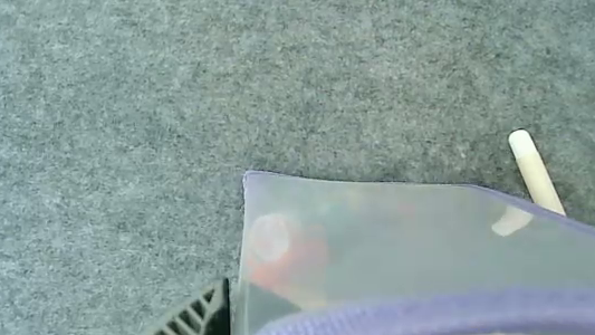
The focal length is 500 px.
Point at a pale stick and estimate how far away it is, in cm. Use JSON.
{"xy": [531, 171], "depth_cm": 27.6}
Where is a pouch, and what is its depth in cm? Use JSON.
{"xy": [395, 247], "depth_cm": 26.0}
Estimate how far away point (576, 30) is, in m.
0.308
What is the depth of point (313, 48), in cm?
31.0
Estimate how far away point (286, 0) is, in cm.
31.9
